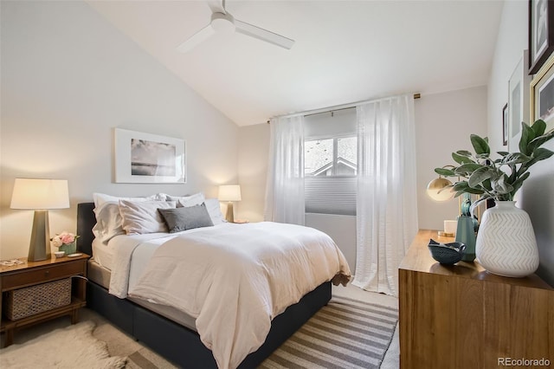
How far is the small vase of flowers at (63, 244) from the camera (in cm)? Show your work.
Edges: (51, 241), (77, 241)
Actual size ≈ 25.2 cm
Size in the image = 77 − 51 = 26 px
Focal length ≈ 260 px
Depth = focal length × actual size / size in the image = 260 × 25.2 / 26 = 252.0 cm
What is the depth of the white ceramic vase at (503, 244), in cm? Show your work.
Edges: (507, 200), (507, 277)
Actual size ≈ 29.8 cm
Size in the image = 277 − 200 = 77 px
Depth = focal length × actual size / size in the image = 260 × 29.8 / 77 = 100.6 cm
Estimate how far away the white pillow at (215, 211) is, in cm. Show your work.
Edges: (209, 198), (220, 223)
Actual size ≈ 37.4 cm
Size in the image = √((220 − 209)² + (223 − 198)²) = 27 px
Depth = focal length × actual size / size in the image = 260 × 37.4 / 27 = 360.1 cm
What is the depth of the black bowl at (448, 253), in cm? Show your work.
Edges: (427, 245), (464, 250)
Actual size ≈ 16.9 cm
Size in the image = √((464 − 427)² + (250 − 245)²) = 37 px
Depth = focal length × actual size / size in the image = 260 × 16.9 / 37 = 118.8 cm
